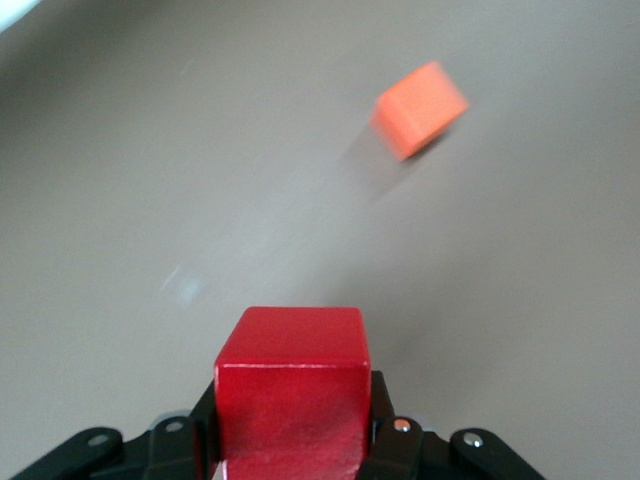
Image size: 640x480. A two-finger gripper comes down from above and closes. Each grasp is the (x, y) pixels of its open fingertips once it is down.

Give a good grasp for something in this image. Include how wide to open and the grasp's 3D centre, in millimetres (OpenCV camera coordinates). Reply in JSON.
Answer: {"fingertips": [[384, 86], [442, 149]], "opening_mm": 75, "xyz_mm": [79, -111, 340]}

